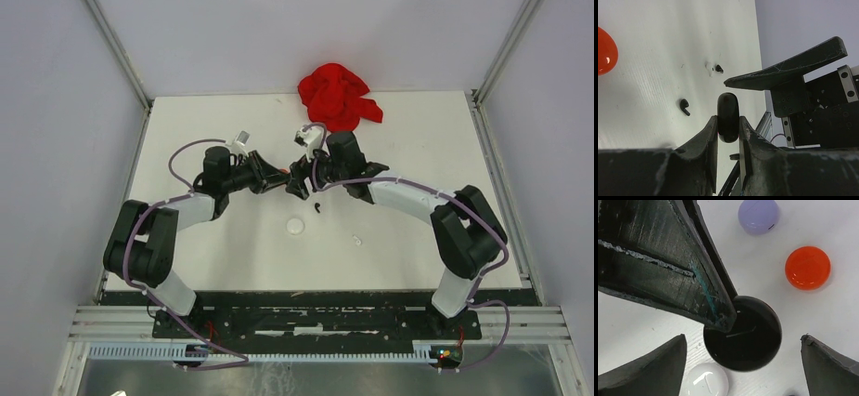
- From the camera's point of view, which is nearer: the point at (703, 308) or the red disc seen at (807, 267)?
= point at (703, 308)
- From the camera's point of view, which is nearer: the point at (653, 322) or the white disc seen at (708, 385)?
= white disc seen at (708, 385)
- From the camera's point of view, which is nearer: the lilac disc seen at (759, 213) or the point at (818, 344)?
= point at (818, 344)
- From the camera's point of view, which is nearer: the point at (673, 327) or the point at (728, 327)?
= point at (728, 327)
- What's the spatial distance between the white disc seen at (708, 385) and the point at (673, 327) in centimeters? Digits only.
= 8.9
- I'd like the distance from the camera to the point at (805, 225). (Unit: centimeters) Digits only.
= 28.1
